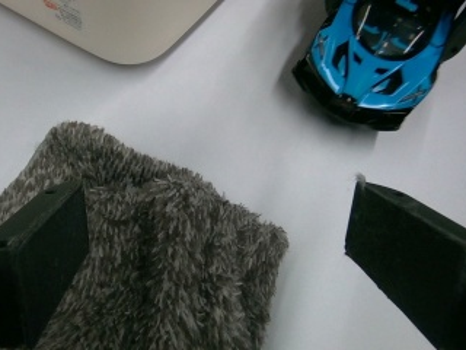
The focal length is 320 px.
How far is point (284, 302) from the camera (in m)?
0.149
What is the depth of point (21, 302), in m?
0.061
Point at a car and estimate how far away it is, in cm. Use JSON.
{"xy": [366, 69], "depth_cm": 16.9}
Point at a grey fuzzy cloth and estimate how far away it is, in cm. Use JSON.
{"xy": [172, 288], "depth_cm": 10.4}
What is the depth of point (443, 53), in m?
0.171
